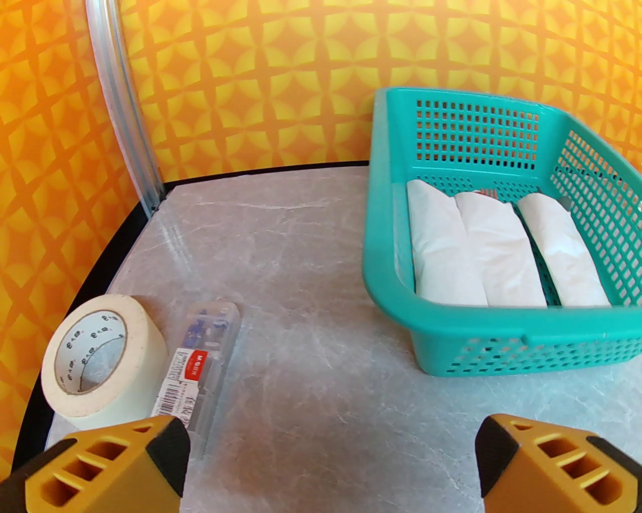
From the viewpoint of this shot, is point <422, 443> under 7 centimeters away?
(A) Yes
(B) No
B
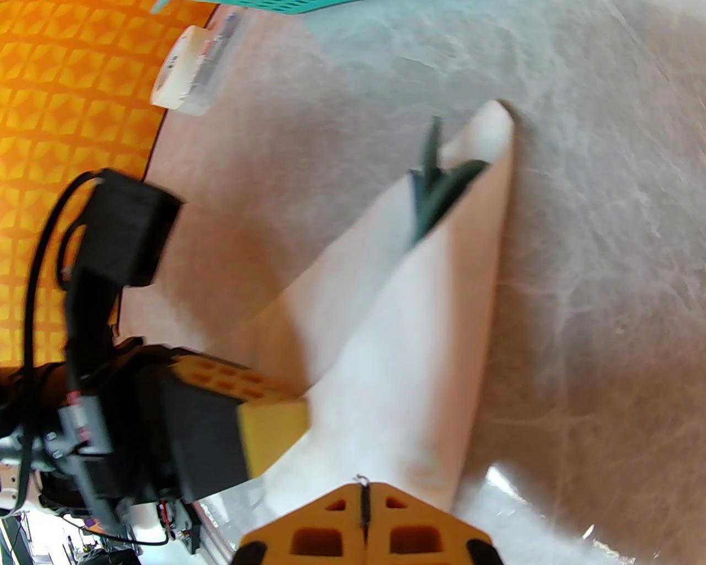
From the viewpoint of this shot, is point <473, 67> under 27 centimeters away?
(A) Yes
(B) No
A
